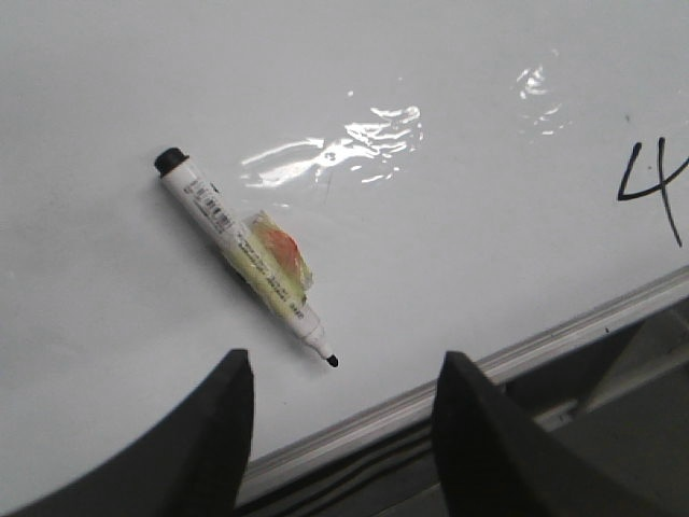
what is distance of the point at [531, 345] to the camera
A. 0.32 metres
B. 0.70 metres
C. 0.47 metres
A
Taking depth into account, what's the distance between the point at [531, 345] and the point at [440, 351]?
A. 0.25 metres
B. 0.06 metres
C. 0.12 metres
B
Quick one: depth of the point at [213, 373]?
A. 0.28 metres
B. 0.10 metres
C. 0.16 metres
B
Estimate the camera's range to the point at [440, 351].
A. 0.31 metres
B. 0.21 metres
A
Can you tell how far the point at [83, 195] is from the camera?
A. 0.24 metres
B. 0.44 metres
A
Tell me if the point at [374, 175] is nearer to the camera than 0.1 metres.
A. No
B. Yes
A
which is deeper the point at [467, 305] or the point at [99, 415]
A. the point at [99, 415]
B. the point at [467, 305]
B
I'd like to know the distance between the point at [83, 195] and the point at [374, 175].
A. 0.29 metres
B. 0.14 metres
B
